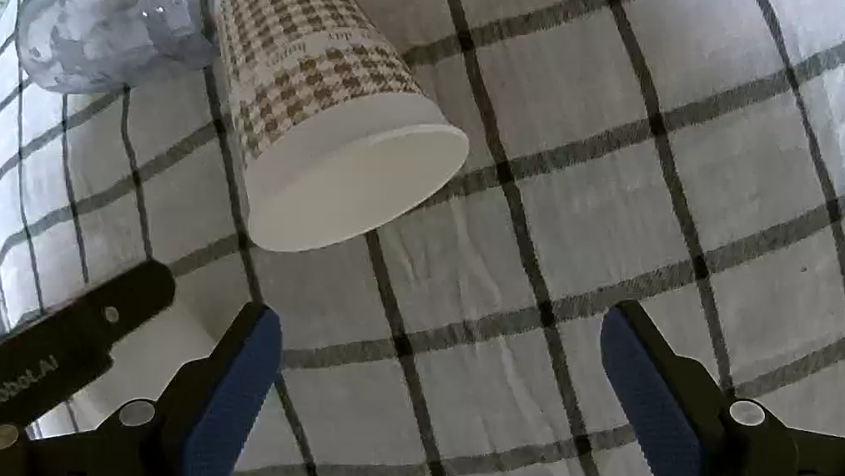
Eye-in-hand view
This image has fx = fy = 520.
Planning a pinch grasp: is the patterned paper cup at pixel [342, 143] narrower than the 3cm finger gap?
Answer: no
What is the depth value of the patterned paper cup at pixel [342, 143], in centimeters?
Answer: 13.0
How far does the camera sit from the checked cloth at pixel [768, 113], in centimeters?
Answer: 16.3
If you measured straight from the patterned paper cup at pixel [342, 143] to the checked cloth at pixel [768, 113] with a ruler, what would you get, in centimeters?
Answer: 15.1
